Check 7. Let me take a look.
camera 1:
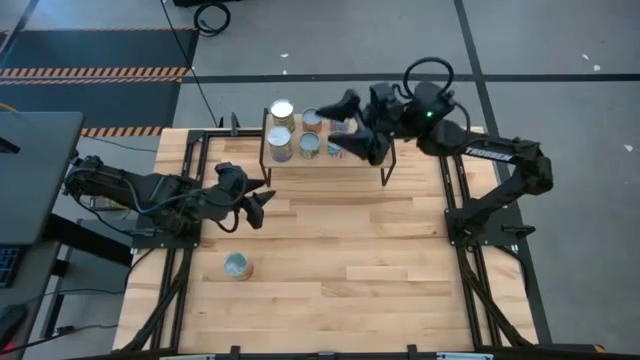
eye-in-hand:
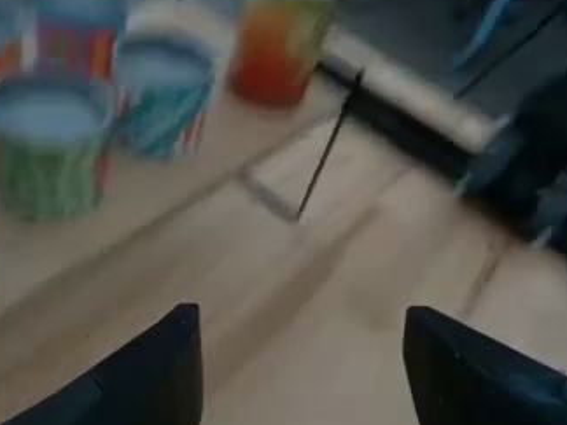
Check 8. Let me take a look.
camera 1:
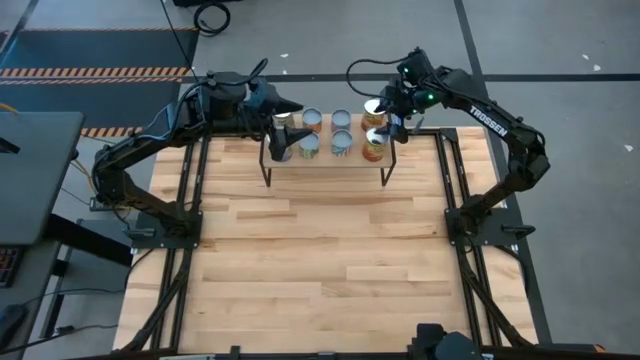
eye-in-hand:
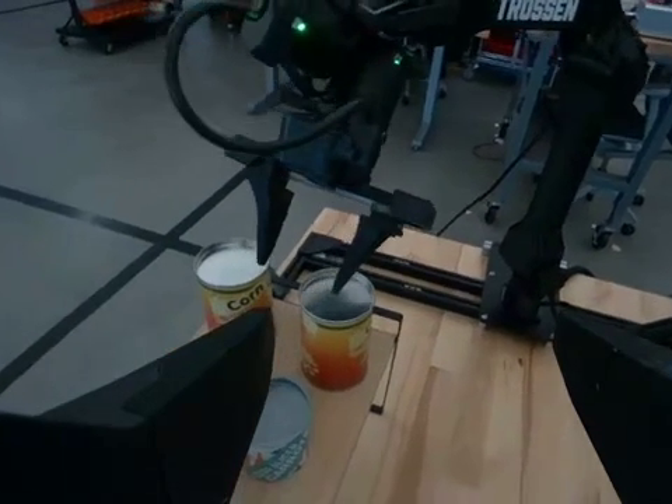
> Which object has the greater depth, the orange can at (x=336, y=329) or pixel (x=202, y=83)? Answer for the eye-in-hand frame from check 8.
Pixel (x=202, y=83)
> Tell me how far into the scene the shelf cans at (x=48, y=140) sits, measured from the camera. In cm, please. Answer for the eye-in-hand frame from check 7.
Approximately 26.9 cm
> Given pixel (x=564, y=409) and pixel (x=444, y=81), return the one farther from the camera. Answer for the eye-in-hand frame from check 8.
Pixel (x=444, y=81)
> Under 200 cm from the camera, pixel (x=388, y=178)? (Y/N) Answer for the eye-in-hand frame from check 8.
N
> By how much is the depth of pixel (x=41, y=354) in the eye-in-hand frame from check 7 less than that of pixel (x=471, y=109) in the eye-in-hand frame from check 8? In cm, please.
329.1 cm
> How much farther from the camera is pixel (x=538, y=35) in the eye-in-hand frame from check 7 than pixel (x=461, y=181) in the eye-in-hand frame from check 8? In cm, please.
93.0 cm
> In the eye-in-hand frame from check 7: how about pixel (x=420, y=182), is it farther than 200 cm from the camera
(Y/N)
N
